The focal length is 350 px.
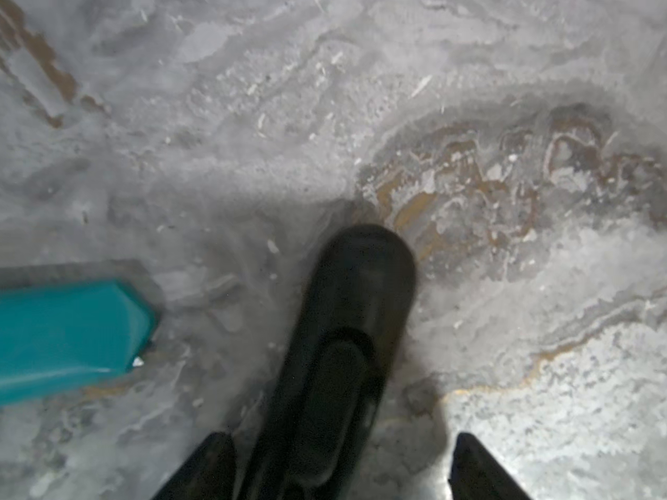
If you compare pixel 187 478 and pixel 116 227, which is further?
pixel 116 227

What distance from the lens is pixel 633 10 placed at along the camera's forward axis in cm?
10.2

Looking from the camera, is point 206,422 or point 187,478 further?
point 206,422

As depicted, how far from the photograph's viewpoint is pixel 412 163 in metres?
0.098

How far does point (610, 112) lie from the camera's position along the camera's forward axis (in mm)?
101

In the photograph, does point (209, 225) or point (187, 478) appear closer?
point (187, 478)

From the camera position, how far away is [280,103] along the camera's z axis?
0.317 feet

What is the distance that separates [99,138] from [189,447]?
0.079 m

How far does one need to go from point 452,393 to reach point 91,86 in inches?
4.85

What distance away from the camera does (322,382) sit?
82mm

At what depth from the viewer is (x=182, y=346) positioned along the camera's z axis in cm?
9.4

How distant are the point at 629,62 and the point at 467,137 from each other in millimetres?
54

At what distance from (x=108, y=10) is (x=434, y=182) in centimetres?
9.6

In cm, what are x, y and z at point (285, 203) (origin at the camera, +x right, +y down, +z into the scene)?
(-1.3, -1.2, 9.6)

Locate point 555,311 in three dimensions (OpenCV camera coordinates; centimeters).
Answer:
(6.4, 1.6, 9.9)

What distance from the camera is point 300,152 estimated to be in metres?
0.097

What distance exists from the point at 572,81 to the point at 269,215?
0.308 feet

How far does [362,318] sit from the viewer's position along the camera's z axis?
0.084 m

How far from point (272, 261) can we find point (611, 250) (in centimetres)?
9.8

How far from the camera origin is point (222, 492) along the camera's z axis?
75mm

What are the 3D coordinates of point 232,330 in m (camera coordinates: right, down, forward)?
(-0.027, 0.020, 0.095)
